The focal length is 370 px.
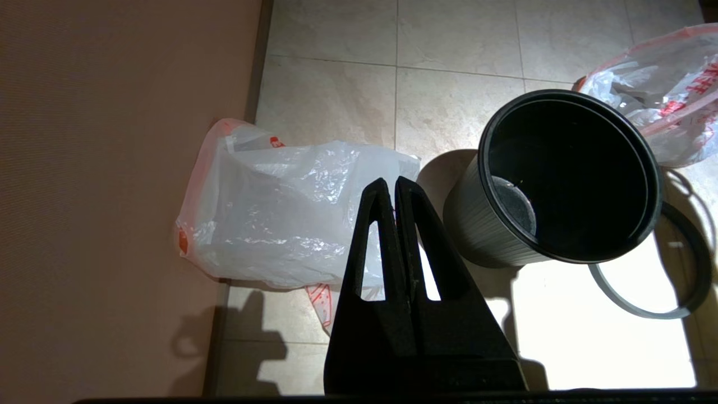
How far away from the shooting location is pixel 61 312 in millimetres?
263

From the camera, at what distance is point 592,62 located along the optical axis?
96.0 cm

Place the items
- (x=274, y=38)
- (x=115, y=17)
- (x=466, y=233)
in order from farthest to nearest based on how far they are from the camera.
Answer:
(x=274, y=38) → (x=466, y=233) → (x=115, y=17)

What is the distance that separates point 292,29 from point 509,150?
0.59 m

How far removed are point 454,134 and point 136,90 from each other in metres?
0.67

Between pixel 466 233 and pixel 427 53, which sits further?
pixel 427 53

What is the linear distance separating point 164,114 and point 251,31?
45.1cm

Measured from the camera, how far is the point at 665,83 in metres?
0.72

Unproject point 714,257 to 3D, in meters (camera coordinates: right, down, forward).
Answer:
(0.757, 0.101, 0.767)

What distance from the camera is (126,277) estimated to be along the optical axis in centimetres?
34.4

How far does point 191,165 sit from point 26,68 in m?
0.26

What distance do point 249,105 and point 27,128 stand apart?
22.70 inches

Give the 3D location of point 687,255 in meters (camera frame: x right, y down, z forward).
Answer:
(0.703, 0.097, 0.769)

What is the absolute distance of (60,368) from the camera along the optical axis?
26.8 centimetres

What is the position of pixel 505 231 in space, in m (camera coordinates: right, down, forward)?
(0.197, 0.030, 0.483)

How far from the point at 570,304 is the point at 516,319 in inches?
4.63

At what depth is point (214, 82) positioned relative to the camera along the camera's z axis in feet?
1.80

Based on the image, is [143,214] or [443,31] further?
[443,31]

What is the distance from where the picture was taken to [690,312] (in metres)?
0.74

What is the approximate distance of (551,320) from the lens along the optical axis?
0.72m

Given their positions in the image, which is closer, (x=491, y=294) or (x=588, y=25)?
(x=491, y=294)

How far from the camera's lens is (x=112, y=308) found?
0.33m

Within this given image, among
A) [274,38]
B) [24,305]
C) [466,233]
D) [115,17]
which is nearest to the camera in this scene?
[24,305]
